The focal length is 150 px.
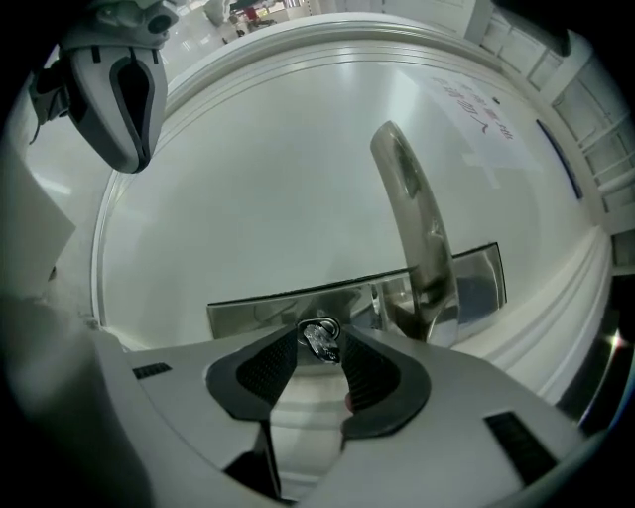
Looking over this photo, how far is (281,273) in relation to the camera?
5.49 inches

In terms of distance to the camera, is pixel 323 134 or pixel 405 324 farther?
pixel 323 134

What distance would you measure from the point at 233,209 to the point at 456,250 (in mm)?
243

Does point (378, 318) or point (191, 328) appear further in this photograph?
point (191, 328)

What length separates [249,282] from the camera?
0.144m

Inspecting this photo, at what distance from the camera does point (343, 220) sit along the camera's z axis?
0.137 metres

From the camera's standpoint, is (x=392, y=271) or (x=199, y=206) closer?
(x=392, y=271)

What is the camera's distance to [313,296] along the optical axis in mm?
124

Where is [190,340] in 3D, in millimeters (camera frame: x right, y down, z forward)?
(-174, 116, 147)

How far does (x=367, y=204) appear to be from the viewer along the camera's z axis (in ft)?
0.444

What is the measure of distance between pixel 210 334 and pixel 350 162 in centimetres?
25.4

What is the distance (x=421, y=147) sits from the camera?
13.3cm

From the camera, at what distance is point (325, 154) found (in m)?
0.150

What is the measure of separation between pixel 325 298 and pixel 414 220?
87 millimetres

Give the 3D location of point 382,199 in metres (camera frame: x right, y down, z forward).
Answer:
(0.061, -0.053, 0.134)

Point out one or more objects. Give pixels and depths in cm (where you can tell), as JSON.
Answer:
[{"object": "long metal plate", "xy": [253, 311], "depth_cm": 13.2}, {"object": "white door", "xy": [269, 170], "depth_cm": 15.9}, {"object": "lever handle", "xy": [416, 223], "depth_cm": 6.5}, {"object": "lock", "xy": [316, 322], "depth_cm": 11.7}, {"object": "key", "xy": [319, 344]}]

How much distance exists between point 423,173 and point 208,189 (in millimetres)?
270

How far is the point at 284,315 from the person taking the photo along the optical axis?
125 mm
